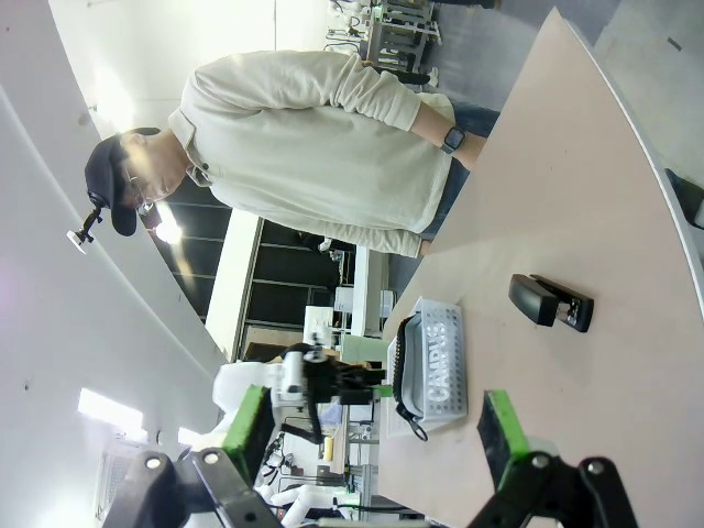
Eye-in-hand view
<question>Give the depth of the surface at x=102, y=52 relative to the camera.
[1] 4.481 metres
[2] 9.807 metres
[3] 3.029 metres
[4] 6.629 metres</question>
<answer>[3] 3.029 metres</answer>
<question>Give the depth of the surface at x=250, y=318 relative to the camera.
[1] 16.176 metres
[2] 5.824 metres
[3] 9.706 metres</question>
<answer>[2] 5.824 metres</answer>
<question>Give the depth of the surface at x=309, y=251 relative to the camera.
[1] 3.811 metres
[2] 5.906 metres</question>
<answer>[2] 5.906 metres</answer>
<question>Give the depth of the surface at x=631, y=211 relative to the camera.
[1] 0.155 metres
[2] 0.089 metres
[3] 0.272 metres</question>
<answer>[3] 0.272 metres</answer>
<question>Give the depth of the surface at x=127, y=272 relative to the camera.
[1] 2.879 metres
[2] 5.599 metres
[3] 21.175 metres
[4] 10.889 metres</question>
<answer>[1] 2.879 metres</answer>
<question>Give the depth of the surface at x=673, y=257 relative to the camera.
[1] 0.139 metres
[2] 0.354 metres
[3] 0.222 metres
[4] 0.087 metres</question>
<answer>[3] 0.222 metres</answer>
